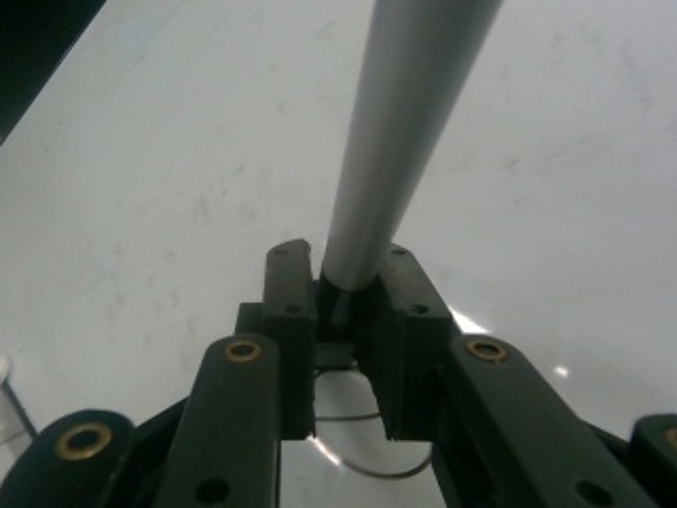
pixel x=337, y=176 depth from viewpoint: 141 millimeters
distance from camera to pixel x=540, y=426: 57 millimeters
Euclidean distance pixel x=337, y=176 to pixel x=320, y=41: 59 millimeters
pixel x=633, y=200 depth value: 109 millimeters
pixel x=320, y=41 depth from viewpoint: 165 millimeters
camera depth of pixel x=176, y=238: 157 millimeters
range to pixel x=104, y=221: 175 millimeters
